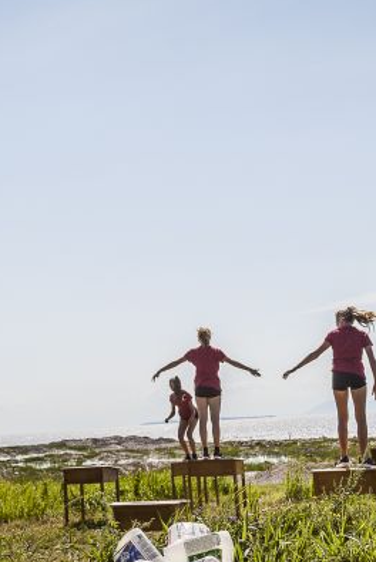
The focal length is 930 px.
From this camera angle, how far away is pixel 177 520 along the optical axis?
7.51 m

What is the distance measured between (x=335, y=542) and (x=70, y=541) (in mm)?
3254

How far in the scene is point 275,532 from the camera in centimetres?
545

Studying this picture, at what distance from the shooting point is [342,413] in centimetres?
1179

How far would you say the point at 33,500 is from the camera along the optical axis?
42.3 feet

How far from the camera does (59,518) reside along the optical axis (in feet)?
39.0

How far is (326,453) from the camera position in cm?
2415

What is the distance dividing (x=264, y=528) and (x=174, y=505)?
7.90 ft

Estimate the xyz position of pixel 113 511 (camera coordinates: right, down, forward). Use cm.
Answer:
(-68, 210, 851)

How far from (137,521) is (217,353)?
6020mm

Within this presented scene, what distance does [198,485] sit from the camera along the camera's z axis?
13.6 meters

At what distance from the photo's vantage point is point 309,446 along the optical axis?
2938cm

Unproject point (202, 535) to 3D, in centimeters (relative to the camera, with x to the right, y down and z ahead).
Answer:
(8, 157, 579)

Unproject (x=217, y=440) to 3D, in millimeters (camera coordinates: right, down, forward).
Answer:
(402, 2300, 13473)

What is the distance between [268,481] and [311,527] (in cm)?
1142

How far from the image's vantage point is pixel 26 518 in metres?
12.2
